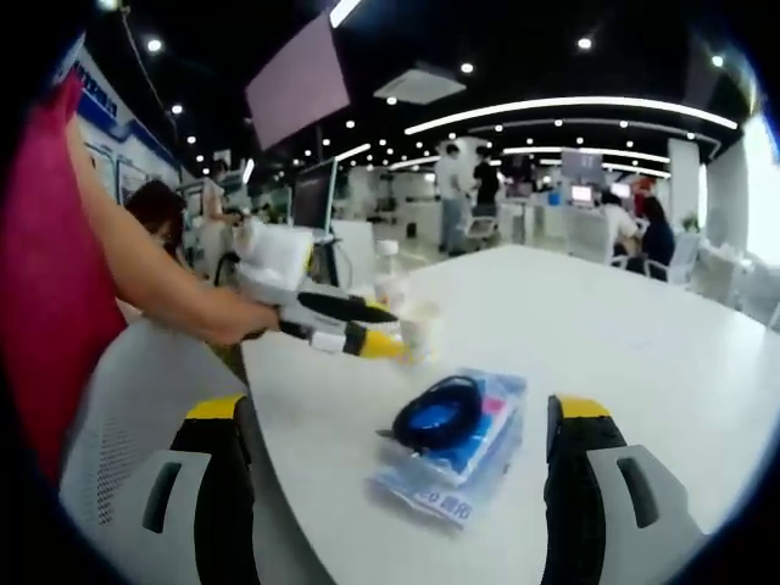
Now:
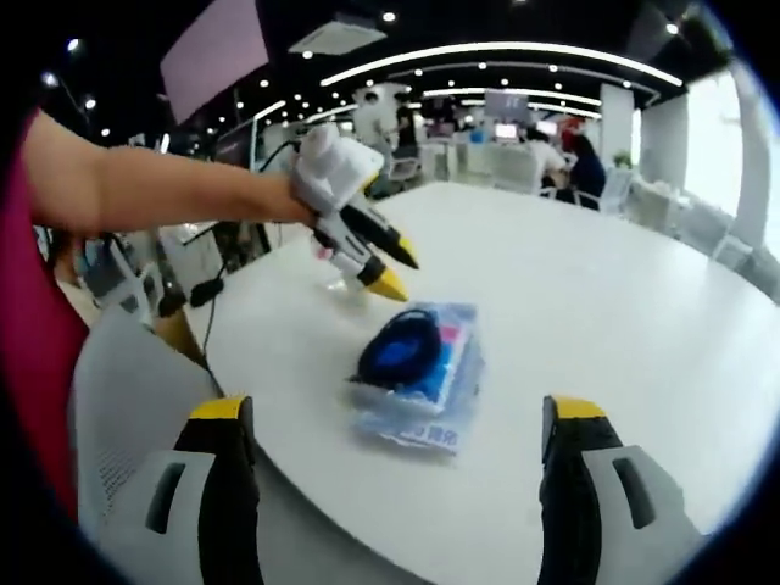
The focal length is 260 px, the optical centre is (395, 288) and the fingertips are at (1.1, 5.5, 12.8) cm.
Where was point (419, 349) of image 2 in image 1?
[457, 416]
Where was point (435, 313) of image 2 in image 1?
[483, 383]
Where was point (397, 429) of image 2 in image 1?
[412, 491]
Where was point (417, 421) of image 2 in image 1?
[435, 487]
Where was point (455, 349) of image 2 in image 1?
[495, 422]
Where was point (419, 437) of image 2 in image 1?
[432, 503]
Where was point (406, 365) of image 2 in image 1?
[439, 430]
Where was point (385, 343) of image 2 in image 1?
[426, 404]
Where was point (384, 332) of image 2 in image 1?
[427, 394]
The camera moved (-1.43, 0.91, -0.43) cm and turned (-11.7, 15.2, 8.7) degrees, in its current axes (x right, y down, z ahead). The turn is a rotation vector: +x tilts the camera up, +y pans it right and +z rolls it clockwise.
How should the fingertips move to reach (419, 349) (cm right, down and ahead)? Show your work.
Match in image 1: (457, 416)
Lens distortion: too large to triangulate
Estimated depth ~ 27.2 cm
Right of the camera ~ 2.7 cm
Down from the camera ~ 6.6 cm
Offset = (right, down, depth) - fingertips = (2.7, 6.6, 27.2) - (1.1, 5.5, 12.8) = (1.6, 1.1, 14.4) cm
If I closed now, would that point be between the fingertips? no
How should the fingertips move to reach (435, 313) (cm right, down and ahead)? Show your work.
Match in image 1: (483, 383)
Lens distortion: too large to triangulate
Estimated depth ~ 31.2 cm
Right of the camera = (x - centre x) * depth / focal length = (435 - 395) * 31.2 / 260 = 4.8 cm
Down from the camera = (y - centre y) * depth / focal length = (313 - 288) * 31.2 / 260 = 3.0 cm
Offset = (right, down, depth) - fingertips = (4.8, 3.0, 31.2) - (1.1, 5.5, 12.8) = (3.7, -2.5, 18.4) cm
If I closed now, would that point be between the fingertips? no
